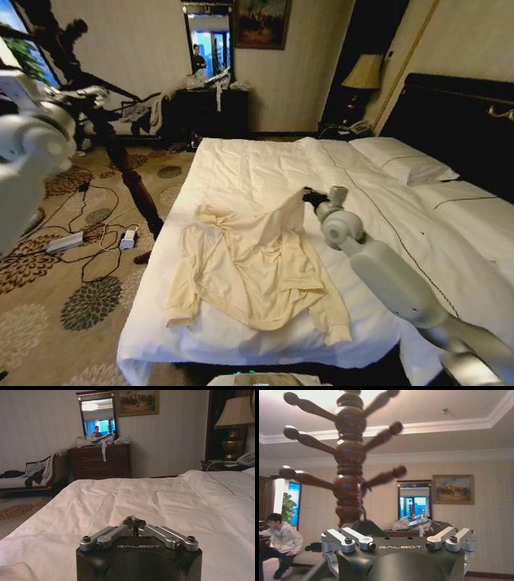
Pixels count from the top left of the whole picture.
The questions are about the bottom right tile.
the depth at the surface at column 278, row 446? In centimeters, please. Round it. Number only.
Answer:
318
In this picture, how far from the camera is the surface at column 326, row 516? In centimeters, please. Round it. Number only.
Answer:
368
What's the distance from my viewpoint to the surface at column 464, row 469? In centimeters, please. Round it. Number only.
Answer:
331
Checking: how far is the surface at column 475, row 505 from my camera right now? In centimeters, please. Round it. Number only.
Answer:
318
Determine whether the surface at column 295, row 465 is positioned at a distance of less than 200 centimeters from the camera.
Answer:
No
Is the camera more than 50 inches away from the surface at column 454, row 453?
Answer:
Yes
